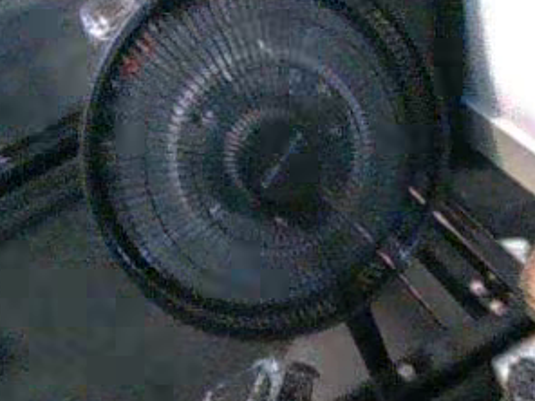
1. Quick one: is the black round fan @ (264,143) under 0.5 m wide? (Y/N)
Y
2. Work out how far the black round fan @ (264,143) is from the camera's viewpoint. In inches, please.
25.5
